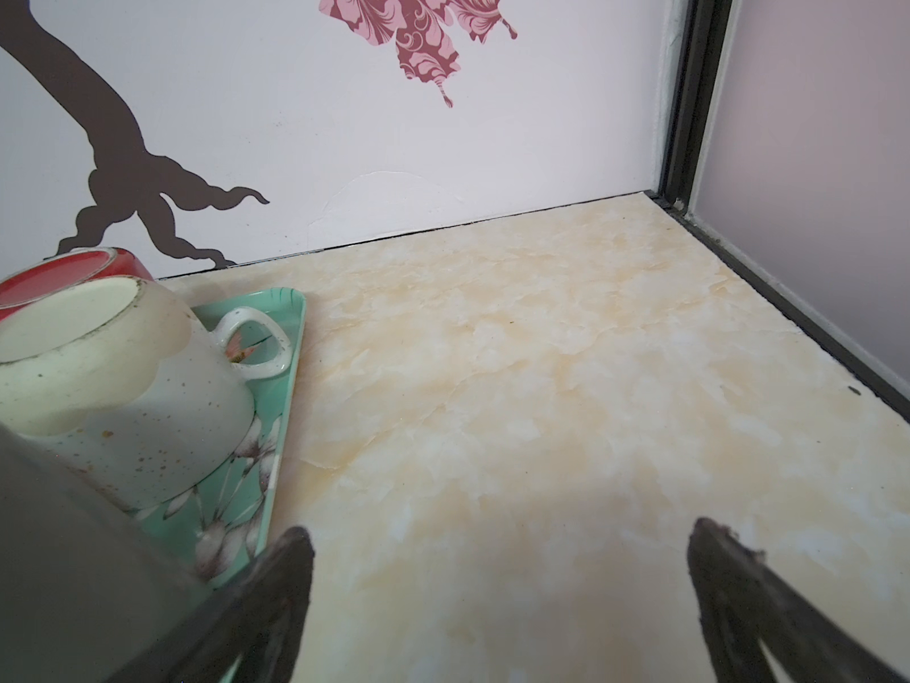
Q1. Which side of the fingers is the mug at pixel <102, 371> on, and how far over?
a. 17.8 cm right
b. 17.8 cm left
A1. b

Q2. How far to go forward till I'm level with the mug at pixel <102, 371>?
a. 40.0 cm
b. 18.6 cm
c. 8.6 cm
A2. c

